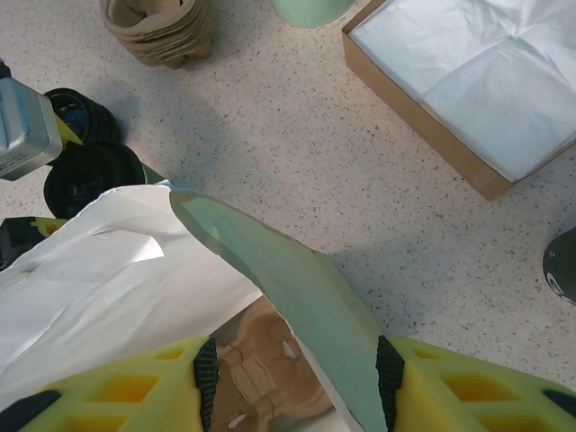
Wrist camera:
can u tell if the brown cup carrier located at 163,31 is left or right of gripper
Left
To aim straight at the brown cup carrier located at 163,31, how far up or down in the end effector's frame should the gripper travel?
8.6 cm up
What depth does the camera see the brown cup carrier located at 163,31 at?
34.8 cm
